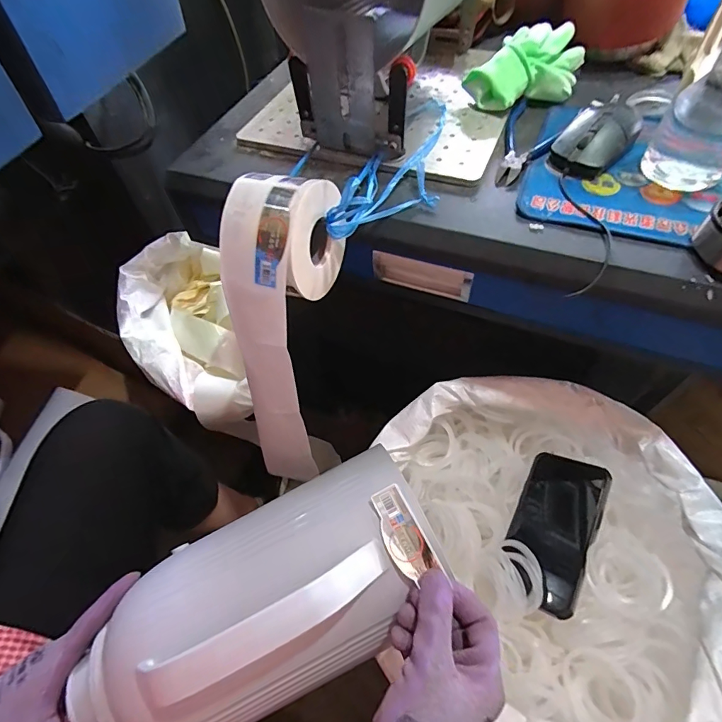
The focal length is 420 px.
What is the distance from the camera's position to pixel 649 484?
0.45 meters

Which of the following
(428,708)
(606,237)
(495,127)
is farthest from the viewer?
(495,127)

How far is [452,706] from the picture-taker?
0.27 metres

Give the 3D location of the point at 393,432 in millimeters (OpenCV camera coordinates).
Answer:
(40, 88, 516)

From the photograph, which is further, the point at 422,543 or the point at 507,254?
the point at 507,254

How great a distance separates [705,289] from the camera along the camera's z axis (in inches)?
13.44

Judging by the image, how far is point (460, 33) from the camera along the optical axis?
552 millimetres

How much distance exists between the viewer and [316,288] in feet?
1.32

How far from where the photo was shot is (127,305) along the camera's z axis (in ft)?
2.54

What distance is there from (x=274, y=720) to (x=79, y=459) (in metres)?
0.54

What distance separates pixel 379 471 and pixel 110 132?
1.05 m

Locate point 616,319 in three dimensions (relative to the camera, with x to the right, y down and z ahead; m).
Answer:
(0.239, -0.039, 0.391)

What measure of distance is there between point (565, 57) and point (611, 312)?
1.062ft

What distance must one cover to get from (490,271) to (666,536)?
34.8 centimetres

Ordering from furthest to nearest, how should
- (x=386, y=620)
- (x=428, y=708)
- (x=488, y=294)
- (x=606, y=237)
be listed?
(x=488, y=294), (x=606, y=237), (x=386, y=620), (x=428, y=708)

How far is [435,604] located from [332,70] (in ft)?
1.54

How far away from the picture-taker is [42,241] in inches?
33.40

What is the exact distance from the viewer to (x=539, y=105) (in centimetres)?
50.4

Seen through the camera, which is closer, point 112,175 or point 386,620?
point 386,620

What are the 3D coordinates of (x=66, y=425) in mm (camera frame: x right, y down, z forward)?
(-341, 75, 486)

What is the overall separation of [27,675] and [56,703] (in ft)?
0.11

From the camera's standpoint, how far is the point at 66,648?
0.36m

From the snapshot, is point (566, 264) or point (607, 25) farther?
point (607, 25)
